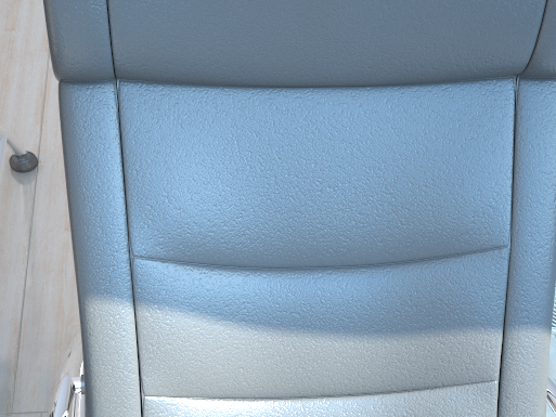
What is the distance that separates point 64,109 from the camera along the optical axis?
1292 mm

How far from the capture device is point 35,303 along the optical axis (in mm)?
2246

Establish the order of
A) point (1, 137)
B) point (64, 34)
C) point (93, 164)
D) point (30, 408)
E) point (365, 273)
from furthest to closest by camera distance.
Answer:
point (1, 137)
point (30, 408)
point (365, 273)
point (93, 164)
point (64, 34)

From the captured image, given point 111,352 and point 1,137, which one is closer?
point 111,352

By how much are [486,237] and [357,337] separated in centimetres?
23

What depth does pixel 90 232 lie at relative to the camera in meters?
1.29

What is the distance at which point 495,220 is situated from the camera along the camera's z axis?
136 cm

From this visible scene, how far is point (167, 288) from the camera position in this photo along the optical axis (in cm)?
132

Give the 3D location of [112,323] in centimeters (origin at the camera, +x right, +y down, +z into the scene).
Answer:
(-23, 16, 131)

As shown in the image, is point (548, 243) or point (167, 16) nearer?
point (167, 16)

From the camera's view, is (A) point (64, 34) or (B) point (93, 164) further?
(B) point (93, 164)

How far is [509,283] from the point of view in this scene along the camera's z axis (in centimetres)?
137

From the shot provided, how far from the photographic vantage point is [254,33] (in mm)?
1262

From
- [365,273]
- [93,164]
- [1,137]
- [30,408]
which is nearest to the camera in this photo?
[93,164]

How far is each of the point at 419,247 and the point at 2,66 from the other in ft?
6.02

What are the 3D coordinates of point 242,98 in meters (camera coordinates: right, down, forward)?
(-0.05, -0.15, 1.34)

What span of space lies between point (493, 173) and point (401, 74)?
0.64 ft

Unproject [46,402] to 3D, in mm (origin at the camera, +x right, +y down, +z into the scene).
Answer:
(-501, 419, 2065)

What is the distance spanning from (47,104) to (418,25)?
168 cm

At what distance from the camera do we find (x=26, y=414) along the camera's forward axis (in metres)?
2.04

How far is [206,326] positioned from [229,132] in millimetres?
273

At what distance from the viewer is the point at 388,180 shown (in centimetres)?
137

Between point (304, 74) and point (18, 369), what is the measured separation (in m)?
1.14
